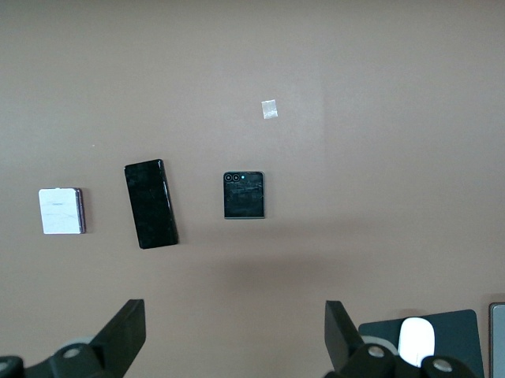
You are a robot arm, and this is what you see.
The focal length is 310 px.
Does the lilac phone @ (x=61, y=211) measure less than 4 centimeters from side to side? Reply YES or NO.
NO.
Would the small black phone @ (x=245, y=194) make it through a 10 centimeters-wide passage? Reply YES or NO.
YES.
Tell me the distance from the camera to the lilac phone @ (x=61, y=211). Reply in plain English.
Maybe 56.0 centimeters.
Any idea how far the lilac phone @ (x=61, y=211) is from the small black phone @ (x=245, y=194)? Reply in plain English.
About 34.2 centimeters.
What's the distance from my viewpoint to the slab @ (x=151, y=203)? Reply in plain English.
The depth is 55.5 centimeters.
